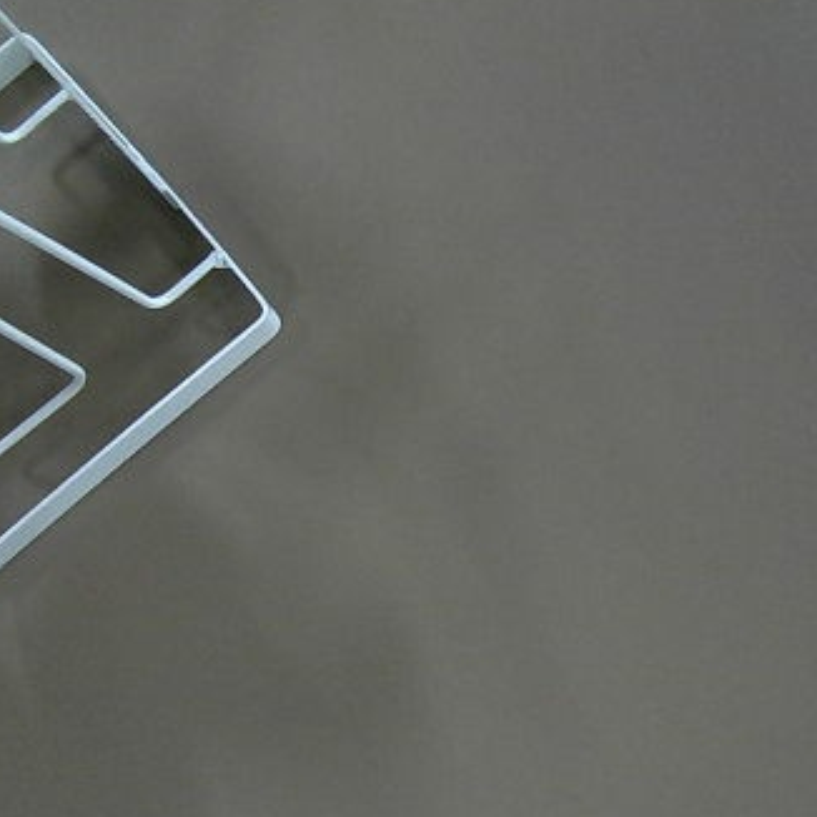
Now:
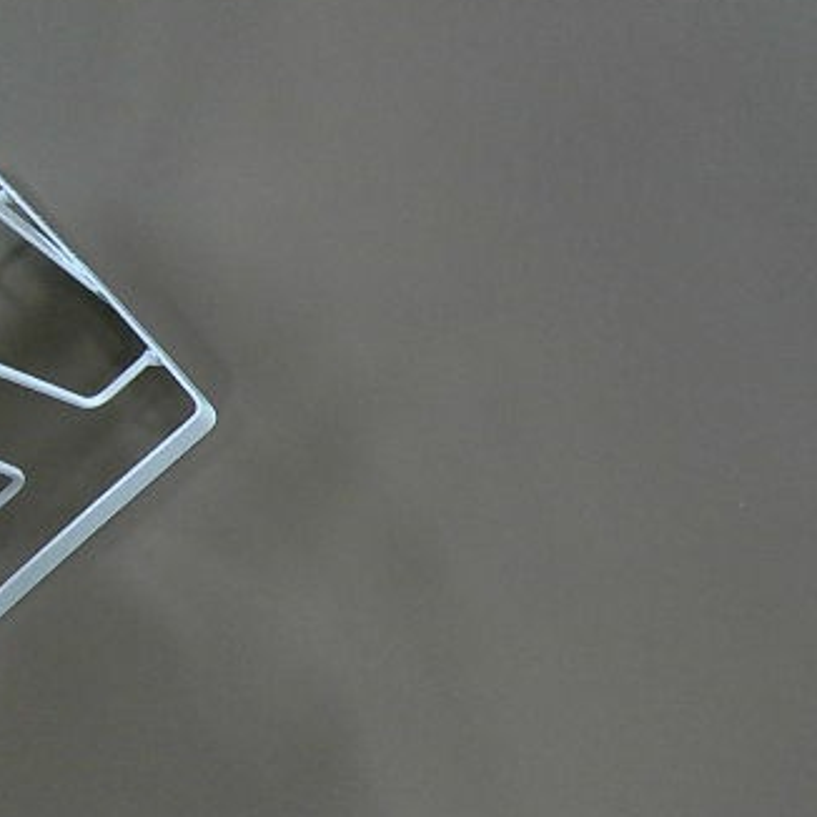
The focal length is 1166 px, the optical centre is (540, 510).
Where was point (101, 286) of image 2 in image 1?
[166, 186]
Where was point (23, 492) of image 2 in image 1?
[84, 392]
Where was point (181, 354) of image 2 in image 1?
[246, 258]
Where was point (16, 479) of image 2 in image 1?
[77, 378]
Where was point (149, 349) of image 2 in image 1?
[214, 251]
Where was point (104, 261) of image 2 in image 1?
[167, 162]
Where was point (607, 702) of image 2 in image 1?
[670, 621]
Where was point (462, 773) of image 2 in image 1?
[521, 686]
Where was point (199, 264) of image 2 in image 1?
[266, 167]
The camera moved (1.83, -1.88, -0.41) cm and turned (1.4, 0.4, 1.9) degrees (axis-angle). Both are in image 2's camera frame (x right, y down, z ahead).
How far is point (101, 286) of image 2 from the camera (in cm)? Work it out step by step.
Match in image 1: (166, 186)
Lens distortion: small
Corrected for the turn = (166, 186) rotated by (-1.4, -0.4, -1.9) degrees = (149, 228)
Shift in y = 228 - 286 = -58 px
Pixels from centre = 228 - 510 = -282 px
Depth = (focal length * move down - pixels from centre * move ahead) / shift = (1166 * (-1.88) - (-282) * (-0.41)) / (-58) = (-2192.08 - 115.62) / (-58) = -2307.7 / (-58) = 39.8 cm
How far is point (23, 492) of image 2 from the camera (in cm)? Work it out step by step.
Match in image 1: (84, 392)
Lens distortion: small
Corrected for the turn = (84, 392) rotated by (-1.4, -0.4, -1.9) degrees = (72, 436)
Shift in y = 436 - 492 = -56 px
Pixels from centre = 436 - 510 = -74 px
Depth = (focal length * move down - pixels from centre * move ahead) / shift = (1166 * (-1.88) - (-74) * (-0.41)) / (-56) = (-2192.08 - 30.34) / (-56) = -2222.42 / (-56) = 39.7 cm
